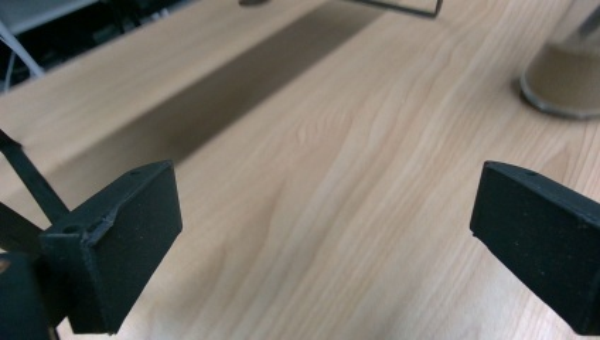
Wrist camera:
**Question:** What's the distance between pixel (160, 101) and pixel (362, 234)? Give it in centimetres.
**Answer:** 25.6 cm.

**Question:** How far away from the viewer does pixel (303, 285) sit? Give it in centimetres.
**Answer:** 19.0 cm.

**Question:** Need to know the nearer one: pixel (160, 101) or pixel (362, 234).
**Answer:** Pixel (362, 234).

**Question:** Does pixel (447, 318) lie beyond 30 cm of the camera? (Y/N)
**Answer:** N.

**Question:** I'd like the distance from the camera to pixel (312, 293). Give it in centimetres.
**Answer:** 18.6 cm.

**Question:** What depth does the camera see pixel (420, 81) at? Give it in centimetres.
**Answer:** 30.0 cm.

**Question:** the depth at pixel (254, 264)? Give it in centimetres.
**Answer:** 20.2 cm.

